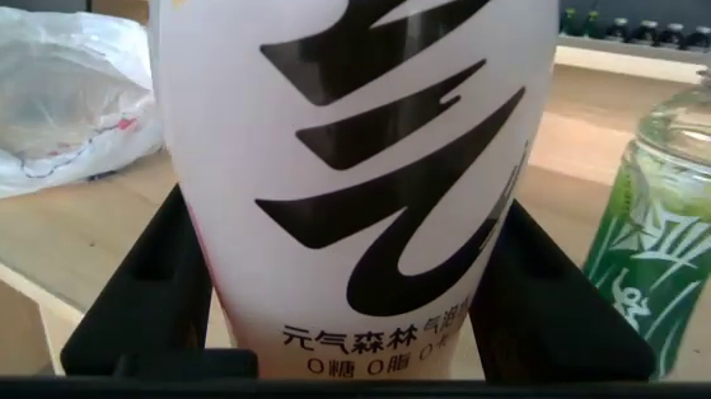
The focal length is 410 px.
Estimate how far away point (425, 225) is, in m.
0.067
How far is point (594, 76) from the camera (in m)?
0.441
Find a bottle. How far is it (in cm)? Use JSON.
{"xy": [336, 112], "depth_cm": 5.7}
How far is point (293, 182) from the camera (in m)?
0.062
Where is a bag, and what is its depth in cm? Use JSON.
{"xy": [28, 117], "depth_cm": 53.2}
